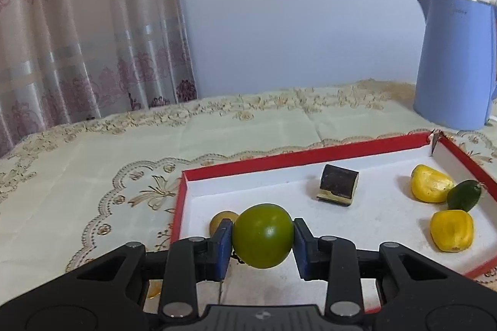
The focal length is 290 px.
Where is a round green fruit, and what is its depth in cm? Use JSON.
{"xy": [263, 235], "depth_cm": 12.8}
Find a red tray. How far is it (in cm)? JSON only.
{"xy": [303, 153], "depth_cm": 31.1}
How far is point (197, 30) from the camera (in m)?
1.175
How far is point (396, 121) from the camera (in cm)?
43.6
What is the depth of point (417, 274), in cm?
8.0
